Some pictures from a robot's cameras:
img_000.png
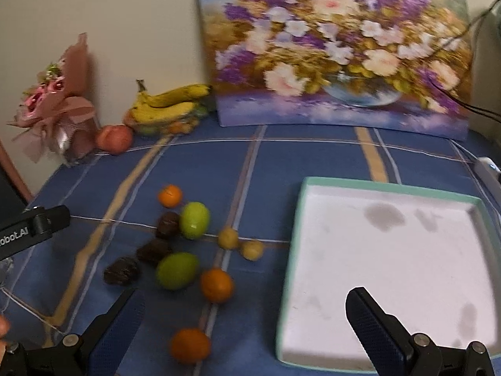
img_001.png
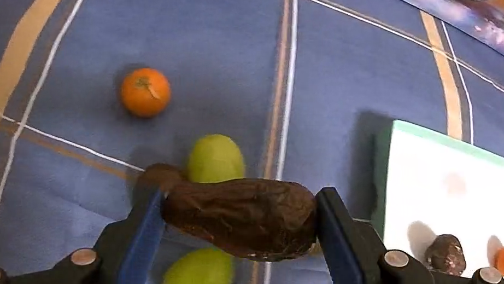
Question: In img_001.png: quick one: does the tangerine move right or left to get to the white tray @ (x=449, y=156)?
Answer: right

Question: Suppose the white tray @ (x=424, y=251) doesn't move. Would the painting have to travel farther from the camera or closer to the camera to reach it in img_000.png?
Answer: closer

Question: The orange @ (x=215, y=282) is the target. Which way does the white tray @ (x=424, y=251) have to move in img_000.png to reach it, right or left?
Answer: left

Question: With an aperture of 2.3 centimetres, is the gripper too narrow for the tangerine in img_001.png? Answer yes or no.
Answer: yes

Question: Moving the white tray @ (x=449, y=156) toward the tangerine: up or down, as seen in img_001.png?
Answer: up

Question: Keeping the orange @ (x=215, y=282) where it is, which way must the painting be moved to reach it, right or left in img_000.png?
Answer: left

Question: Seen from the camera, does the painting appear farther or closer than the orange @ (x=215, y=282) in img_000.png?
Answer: farther

